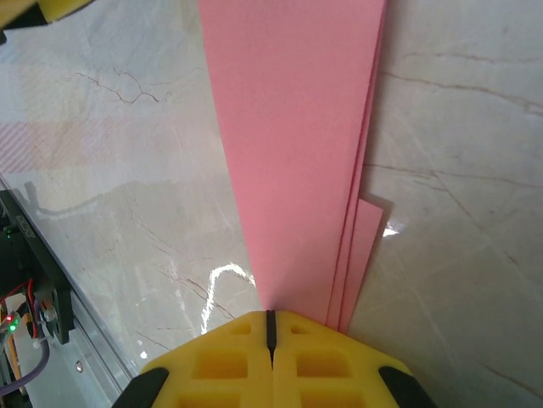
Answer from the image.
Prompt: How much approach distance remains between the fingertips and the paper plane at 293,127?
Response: 0.2 inches

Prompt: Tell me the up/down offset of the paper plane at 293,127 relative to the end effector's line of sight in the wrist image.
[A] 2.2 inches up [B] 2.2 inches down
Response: [A] 2.2 inches up

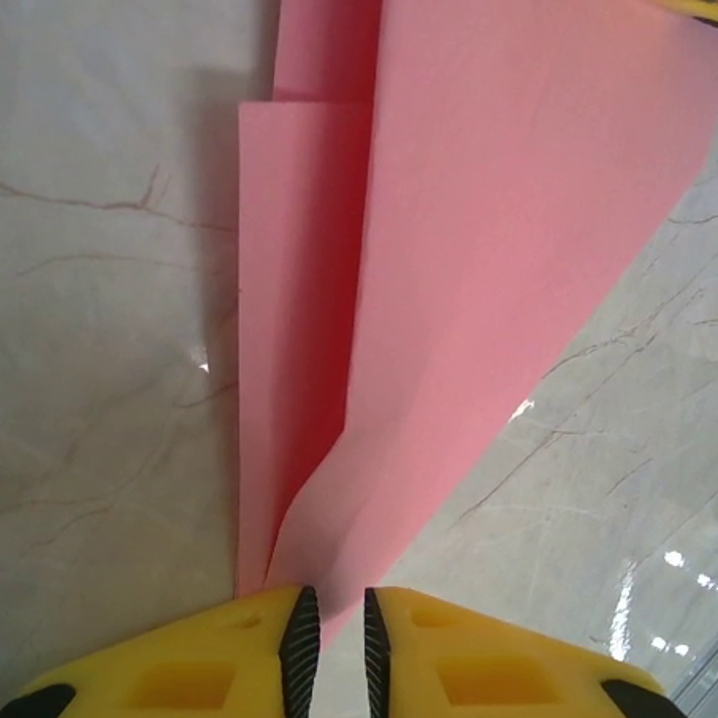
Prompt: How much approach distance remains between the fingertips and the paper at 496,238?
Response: 0.9 inches

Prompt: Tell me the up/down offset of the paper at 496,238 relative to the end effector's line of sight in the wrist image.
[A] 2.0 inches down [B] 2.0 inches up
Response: [B] 2.0 inches up

